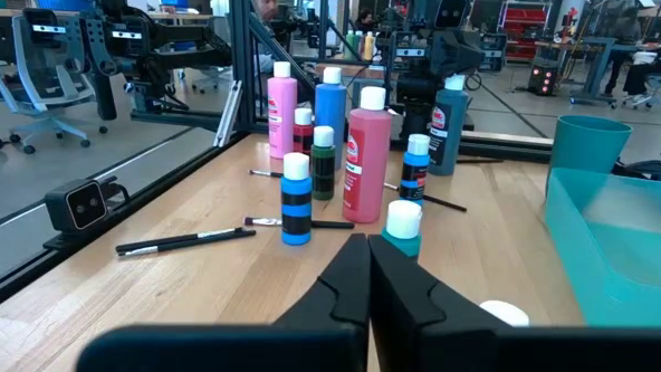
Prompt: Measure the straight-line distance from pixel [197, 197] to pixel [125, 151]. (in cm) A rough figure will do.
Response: 288

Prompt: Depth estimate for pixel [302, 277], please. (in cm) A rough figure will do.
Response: 36

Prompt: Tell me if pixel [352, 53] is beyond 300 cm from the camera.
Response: No.

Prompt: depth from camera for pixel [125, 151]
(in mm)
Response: 2961

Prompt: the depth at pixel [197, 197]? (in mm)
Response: 505

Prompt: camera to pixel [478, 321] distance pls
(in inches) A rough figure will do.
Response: 2

